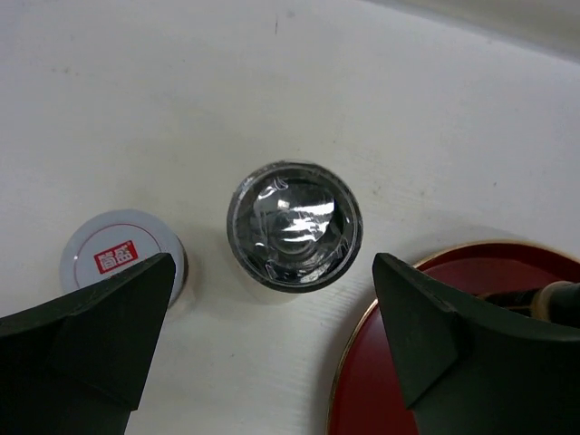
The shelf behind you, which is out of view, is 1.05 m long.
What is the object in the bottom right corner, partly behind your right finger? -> It is a round red tray or plate with a gold-coloured rim.
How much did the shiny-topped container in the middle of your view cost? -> I can't tell from the photo.
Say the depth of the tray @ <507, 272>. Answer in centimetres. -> 30.3
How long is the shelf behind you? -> 1.05 m.
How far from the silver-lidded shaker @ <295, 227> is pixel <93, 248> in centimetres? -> 10.9
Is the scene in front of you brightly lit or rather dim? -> Rather dim.
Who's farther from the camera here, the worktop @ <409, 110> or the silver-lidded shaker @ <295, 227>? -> worktop
